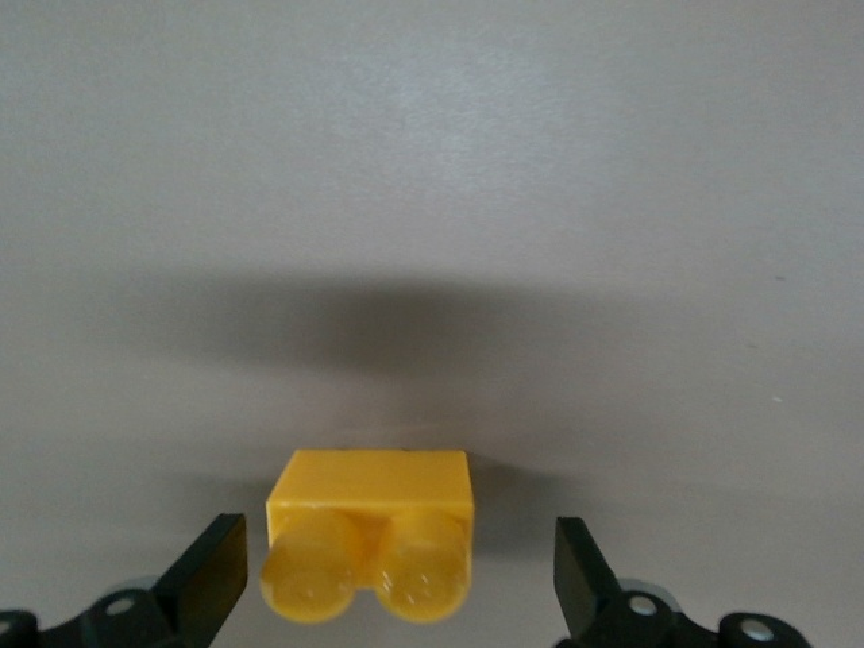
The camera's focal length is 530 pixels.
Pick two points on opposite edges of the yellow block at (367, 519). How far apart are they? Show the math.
Real size ≈ 4.5 cm
Endpoints: (367, 450), (367, 587)
Apparent size = 587 - 450 = 137 px
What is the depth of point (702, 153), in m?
0.174
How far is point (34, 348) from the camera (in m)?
0.178
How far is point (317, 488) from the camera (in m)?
0.162
